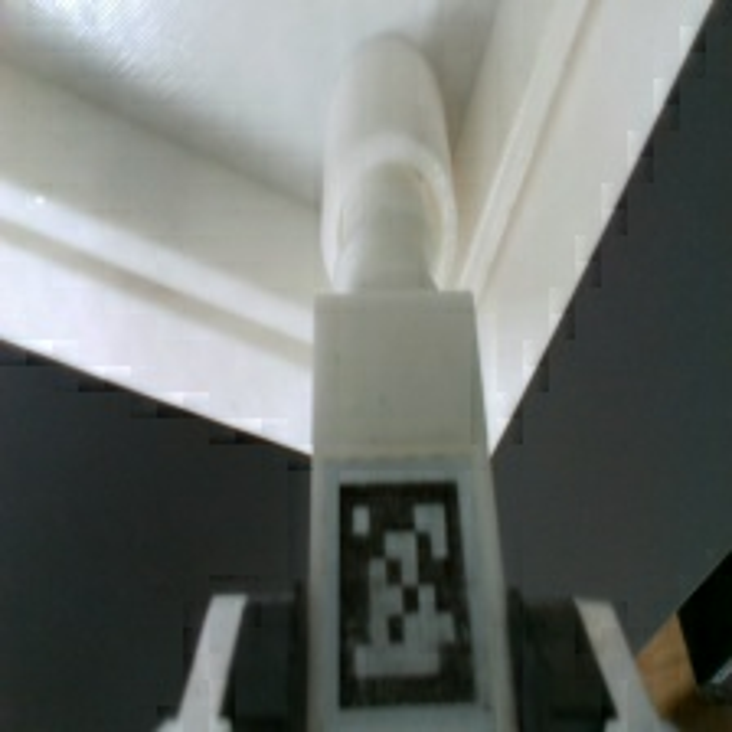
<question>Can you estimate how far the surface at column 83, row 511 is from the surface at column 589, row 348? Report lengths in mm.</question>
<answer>I get 201 millimetres.</answer>
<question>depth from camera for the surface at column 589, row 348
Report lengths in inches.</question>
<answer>Close to 7.1 inches.</answer>
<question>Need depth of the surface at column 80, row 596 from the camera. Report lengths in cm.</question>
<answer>Close to 23.9 centimetres.</answer>
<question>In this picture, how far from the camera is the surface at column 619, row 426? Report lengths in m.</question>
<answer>0.198 metres, roughly.</answer>
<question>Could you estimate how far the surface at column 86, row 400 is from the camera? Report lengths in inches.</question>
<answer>Around 7.3 inches.</answer>
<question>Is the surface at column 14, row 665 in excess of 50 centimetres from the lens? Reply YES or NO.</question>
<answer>NO</answer>
